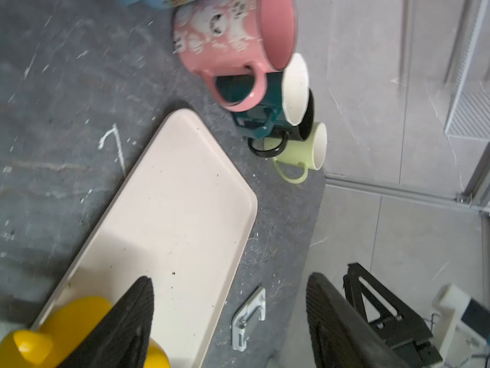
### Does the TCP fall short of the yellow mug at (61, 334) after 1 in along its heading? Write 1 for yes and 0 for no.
1

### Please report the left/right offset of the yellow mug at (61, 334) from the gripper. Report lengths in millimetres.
Left by 129 mm

